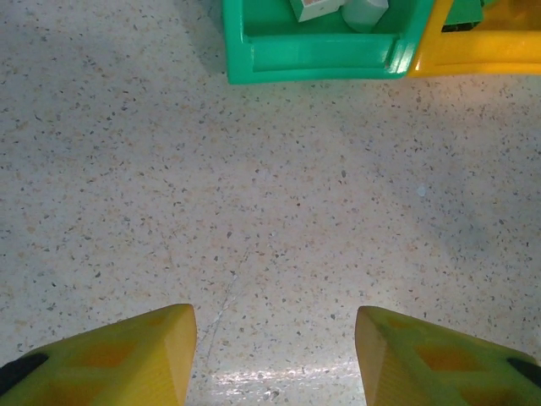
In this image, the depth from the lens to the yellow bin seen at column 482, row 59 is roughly 8.5 inches.
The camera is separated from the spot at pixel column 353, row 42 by 7.8 inches.
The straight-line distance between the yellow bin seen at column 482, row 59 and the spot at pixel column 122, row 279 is 11.1 inches.
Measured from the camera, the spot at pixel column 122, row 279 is 8.8 inches away.
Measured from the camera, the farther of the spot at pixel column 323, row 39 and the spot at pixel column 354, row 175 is the spot at pixel column 354, row 175.
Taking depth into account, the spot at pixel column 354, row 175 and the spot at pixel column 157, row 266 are 6.1 inches apart.
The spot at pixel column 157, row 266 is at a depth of 8.9 inches.
